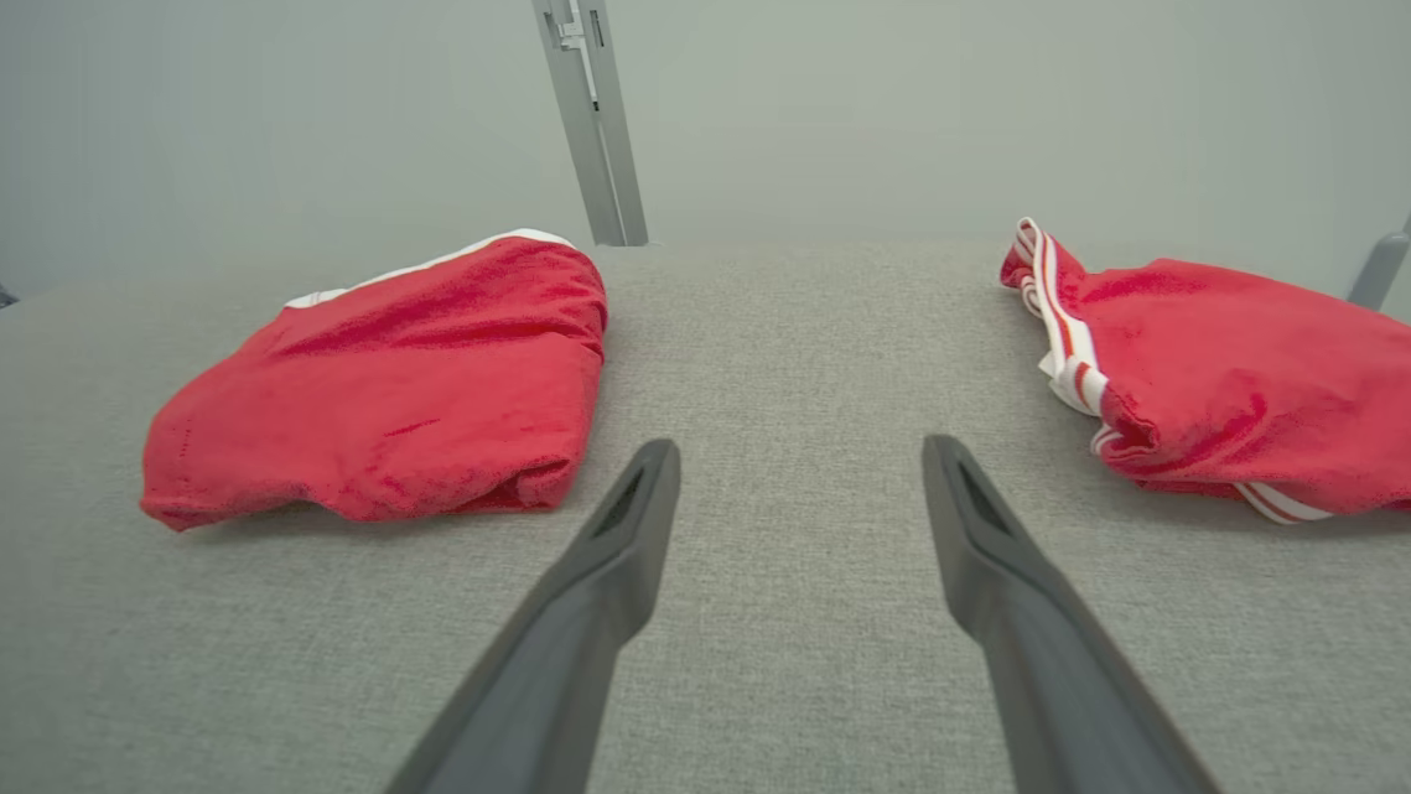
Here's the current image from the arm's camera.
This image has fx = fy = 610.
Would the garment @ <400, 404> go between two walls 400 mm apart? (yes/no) yes
